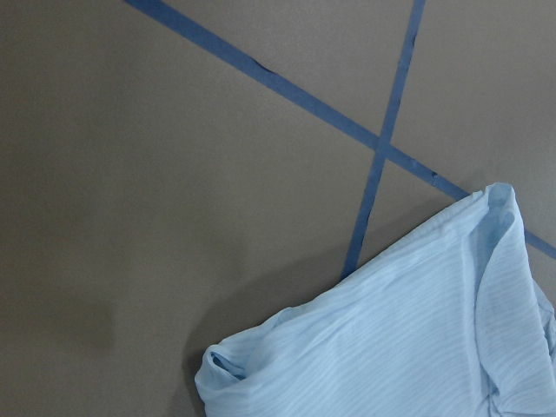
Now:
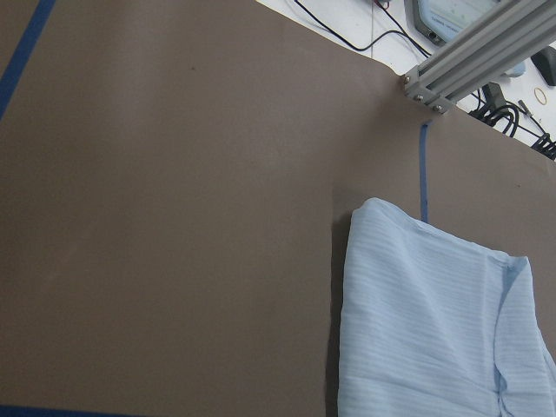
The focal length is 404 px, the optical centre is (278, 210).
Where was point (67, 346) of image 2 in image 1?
out of view
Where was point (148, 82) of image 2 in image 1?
out of view
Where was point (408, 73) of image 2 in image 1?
out of view
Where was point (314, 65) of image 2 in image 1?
out of view
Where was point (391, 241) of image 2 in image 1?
out of view
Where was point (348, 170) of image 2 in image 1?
out of view
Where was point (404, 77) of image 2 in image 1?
out of view
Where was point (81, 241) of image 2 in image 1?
out of view
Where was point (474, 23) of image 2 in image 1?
out of view
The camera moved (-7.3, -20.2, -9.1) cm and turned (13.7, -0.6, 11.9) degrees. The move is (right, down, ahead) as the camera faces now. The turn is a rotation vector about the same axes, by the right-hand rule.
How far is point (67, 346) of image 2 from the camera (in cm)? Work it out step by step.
Match in image 1: out of view, so can't triangulate
Estimated depth ≈ 24.8 cm
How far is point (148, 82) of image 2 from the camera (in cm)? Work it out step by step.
Match in image 1: out of view, so can't triangulate
Estimated depth ≈ 33.2 cm
